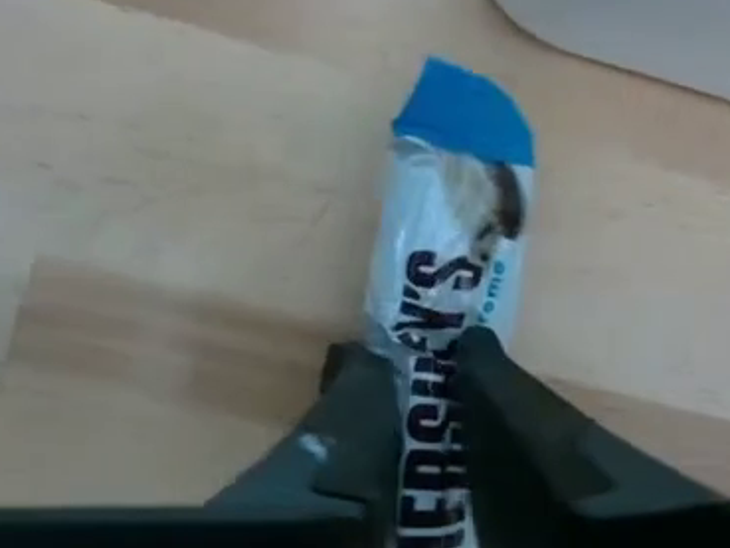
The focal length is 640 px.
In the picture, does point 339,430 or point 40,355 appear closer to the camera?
point 339,430

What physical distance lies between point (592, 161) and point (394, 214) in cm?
4.2

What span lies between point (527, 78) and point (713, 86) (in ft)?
0.12

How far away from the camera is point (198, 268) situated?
0.11m

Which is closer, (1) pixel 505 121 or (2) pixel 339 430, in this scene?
(2) pixel 339 430

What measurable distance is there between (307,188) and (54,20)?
0.05 m

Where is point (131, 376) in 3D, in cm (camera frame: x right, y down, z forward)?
(-3.8, 1.7, 10.6)

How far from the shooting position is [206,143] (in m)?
0.11

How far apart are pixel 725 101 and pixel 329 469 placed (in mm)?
105

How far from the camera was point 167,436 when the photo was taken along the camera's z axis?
4.19 inches

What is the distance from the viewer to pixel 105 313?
10.6 cm

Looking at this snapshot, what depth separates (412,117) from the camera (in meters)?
0.10

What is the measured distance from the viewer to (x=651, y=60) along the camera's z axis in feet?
0.39

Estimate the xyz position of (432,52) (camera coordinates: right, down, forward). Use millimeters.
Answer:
(12, -39, 114)

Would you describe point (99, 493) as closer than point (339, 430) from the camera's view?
No

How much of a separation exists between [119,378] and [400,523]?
0.05 m

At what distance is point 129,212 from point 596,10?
8.6 centimetres

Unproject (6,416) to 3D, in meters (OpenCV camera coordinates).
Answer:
(-0.057, 0.023, 0.103)

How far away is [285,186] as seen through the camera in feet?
0.36

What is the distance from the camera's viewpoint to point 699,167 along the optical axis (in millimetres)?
120

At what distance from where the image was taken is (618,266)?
0.384ft
